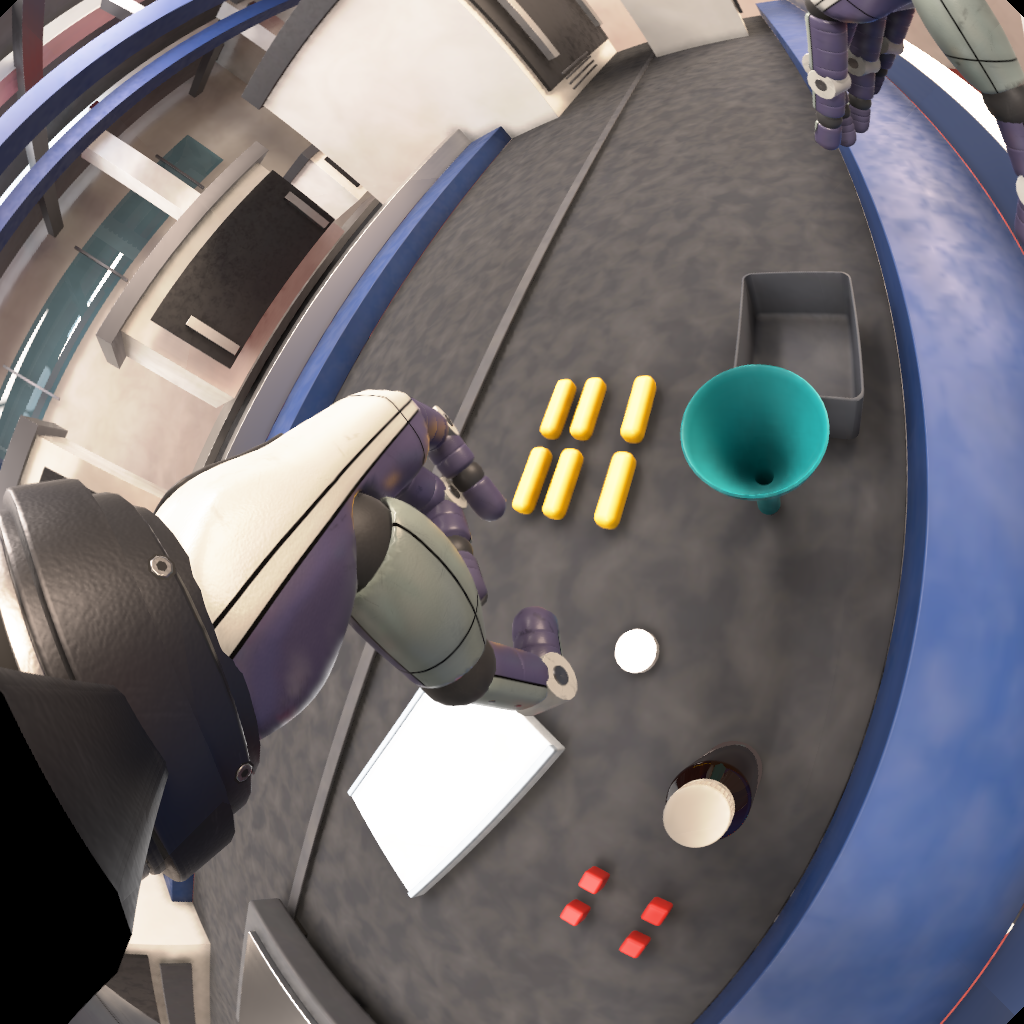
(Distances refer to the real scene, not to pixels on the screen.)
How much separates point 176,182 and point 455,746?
5.01 meters

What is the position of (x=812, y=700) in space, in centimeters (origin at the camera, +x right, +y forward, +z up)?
(21.4, 23.2, -13.4)

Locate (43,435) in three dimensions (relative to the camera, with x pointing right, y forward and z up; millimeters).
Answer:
(-2463, 1251, 402)

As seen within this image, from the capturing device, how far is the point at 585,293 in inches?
21.48

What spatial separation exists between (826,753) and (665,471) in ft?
0.91

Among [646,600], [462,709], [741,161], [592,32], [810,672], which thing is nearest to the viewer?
[810,672]

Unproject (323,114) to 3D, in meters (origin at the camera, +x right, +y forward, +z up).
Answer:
(-0.814, 1.153, 1.717)

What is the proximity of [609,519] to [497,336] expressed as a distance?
372 millimetres

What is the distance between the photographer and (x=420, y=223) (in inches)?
39.84

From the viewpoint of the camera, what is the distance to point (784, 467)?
25.1 cm

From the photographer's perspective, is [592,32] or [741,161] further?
[592,32]

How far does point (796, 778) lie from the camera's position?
0.705 feet

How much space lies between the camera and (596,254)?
570mm

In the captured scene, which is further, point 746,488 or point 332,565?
point 746,488

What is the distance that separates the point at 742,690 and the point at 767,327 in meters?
0.34

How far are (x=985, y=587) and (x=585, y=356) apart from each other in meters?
0.47

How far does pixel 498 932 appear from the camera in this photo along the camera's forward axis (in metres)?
0.27

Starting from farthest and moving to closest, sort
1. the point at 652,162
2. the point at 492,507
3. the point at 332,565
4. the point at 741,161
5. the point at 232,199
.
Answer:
1. the point at 232,199
2. the point at 652,162
3. the point at 741,161
4. the point at 492,507
5. the point at 332,565

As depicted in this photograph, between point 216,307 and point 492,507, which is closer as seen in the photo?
point 492,507

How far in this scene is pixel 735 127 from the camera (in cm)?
50.8

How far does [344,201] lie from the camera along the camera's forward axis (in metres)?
3.10

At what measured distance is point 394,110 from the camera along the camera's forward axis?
112.6 cm

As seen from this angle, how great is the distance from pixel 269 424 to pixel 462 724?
0.93 meters
